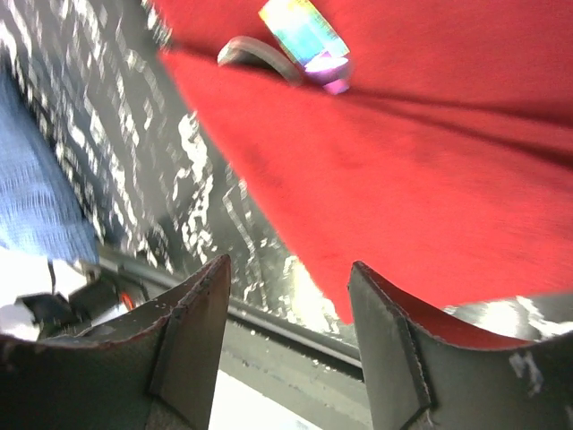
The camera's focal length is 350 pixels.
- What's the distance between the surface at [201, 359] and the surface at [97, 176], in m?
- I'd say 0.432 m.
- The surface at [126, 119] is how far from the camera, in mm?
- Somewhere near 359 mm.
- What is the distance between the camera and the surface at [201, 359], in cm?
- I'd say 10.4 cm.
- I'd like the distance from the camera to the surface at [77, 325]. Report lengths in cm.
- Estimated at 51.2 cm.
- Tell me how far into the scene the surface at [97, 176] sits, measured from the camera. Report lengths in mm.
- Maybe 458 mm.
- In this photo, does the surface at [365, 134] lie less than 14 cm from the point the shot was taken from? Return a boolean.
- false
